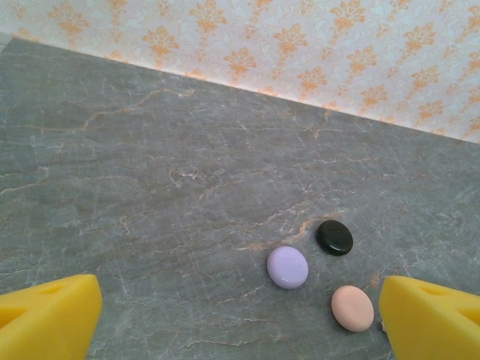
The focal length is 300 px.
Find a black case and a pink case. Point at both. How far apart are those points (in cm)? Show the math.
Black case: at (334, 237), depth: about 38.1 cm
Pink case: at (352, 308), depth: about 32.9 cm
Difference in the image plane: about 7.1 cm
Depth difference = 38.1 - 32.9 = 5.2 cm
Total distance = sqrt(difference in the image plane^2 + depth difference^2) = sqrt(7.1^2 + 5.2^2) = 8.8 cm
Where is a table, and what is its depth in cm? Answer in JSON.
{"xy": [150, 187], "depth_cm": 37.0}
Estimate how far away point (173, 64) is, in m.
0.53
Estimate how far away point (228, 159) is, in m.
0.43
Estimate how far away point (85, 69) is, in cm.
46.3
